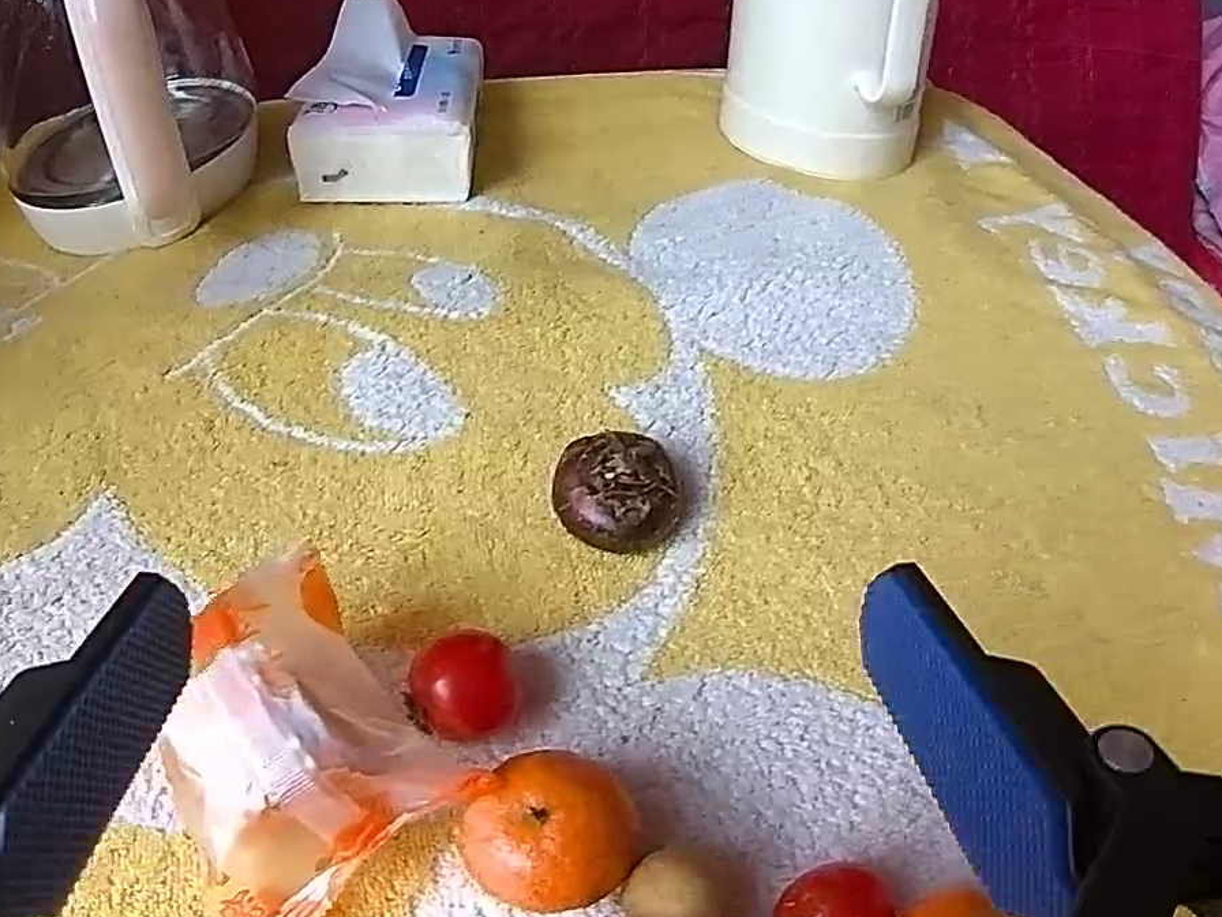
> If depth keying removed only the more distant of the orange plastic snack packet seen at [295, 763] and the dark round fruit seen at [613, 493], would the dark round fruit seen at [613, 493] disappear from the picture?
Yes
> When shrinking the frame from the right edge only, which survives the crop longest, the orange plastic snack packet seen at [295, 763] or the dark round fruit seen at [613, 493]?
The orange plastic snack packet
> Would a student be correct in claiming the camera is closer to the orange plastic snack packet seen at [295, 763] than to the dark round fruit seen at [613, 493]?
Yes
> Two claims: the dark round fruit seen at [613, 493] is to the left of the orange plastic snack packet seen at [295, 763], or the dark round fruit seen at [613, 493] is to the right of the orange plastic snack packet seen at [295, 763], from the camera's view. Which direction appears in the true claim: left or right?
Right
